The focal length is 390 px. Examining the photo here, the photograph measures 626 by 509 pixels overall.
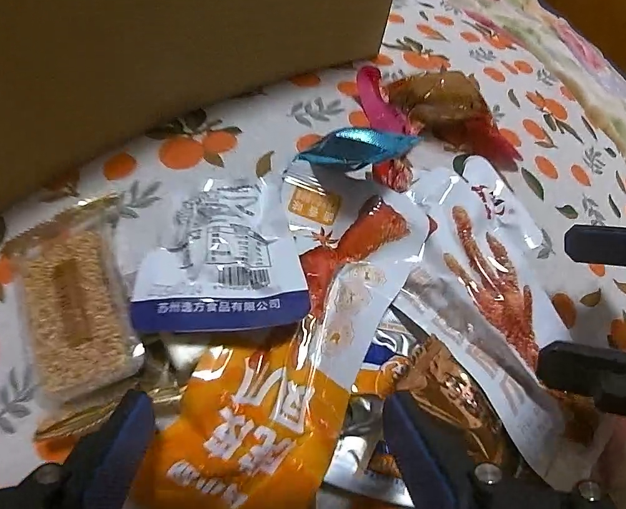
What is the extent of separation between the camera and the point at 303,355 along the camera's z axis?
5.48 inches

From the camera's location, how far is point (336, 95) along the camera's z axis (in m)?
0.241

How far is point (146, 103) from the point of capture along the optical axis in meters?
0.186

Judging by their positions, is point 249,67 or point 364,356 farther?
point 249,67

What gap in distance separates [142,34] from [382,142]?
12.6 centimetres

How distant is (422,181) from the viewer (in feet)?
0.618

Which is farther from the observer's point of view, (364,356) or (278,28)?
(278,28)

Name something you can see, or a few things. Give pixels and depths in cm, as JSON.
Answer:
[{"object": "orange bag", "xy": [250, 462], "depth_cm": 11.7}, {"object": "small teal candy", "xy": [356, 147], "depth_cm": 17.3}, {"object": "sesame bar", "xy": [75, 312], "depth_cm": 13.2}]

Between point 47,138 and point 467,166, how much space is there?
0.227 m

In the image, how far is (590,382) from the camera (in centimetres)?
9.5

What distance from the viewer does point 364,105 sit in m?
0.235

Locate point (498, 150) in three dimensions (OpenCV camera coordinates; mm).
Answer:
(118, -67, 217)

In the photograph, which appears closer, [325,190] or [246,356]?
[246,356]

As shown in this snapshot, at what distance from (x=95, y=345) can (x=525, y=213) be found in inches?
8.57

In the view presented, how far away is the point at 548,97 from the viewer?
0.966 ft

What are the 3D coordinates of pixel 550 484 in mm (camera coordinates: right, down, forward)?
(116, 101, 130)

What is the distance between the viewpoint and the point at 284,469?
118mm

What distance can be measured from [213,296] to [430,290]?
0.094 m
